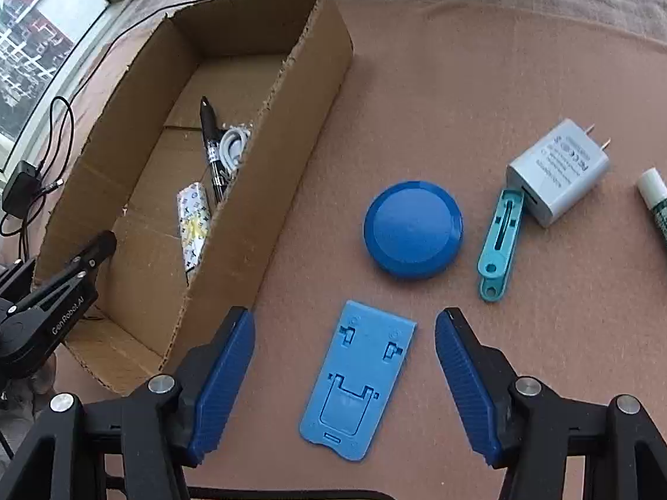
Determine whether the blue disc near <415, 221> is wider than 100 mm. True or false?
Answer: false
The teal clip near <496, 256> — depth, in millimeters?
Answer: 148 mm
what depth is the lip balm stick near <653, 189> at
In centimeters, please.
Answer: 13.9 cm
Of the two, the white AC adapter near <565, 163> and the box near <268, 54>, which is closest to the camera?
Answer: the white AC adapter
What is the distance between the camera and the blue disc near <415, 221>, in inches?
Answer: 6.9 in
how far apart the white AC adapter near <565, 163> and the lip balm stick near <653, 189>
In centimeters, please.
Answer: 5.8 cm
